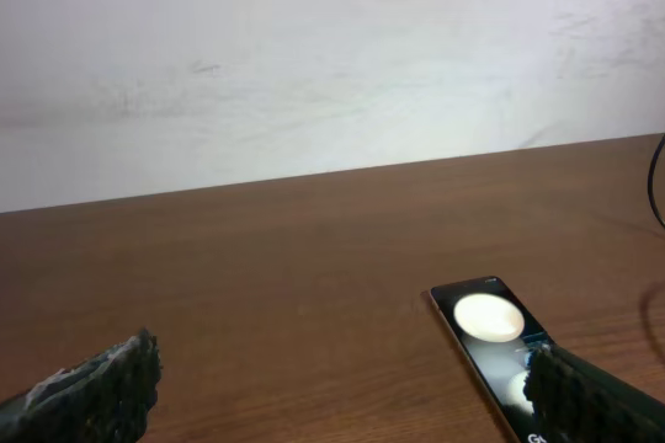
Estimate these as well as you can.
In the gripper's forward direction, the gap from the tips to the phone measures 17.6 centimetres.
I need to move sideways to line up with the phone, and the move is 11.9 centimetres to the right.
